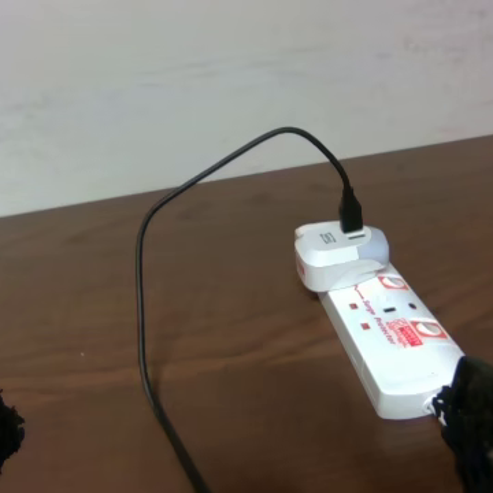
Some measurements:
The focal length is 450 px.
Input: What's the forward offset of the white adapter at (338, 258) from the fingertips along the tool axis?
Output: Estimated 22.5 cm.
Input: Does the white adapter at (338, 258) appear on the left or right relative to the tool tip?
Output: It's right for the white adapter at (338, 258).
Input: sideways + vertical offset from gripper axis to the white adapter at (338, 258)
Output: You'd move 9.1 cm right and 7.5 cm down.
